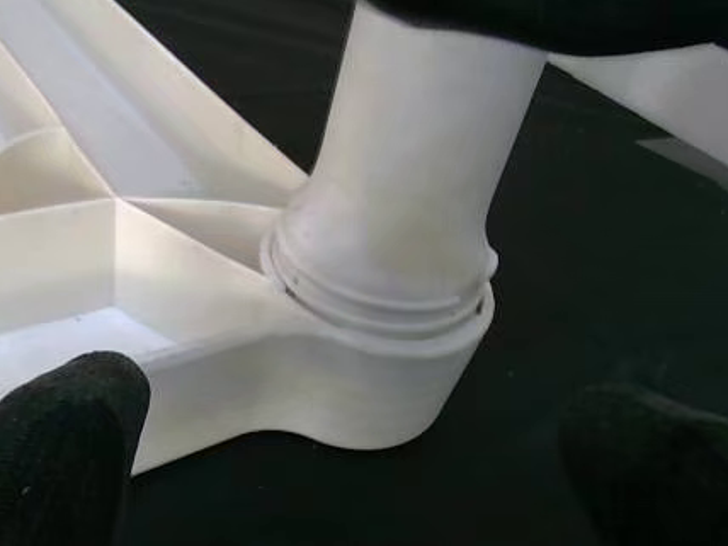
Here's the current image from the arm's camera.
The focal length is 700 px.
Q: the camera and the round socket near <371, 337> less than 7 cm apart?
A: No
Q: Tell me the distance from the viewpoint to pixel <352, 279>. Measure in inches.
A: 6.0
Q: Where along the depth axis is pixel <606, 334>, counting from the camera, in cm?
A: 26.1
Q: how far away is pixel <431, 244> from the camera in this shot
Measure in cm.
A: 15.0
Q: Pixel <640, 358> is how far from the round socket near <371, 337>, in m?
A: 0.138
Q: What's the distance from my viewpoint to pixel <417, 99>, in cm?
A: 13.0
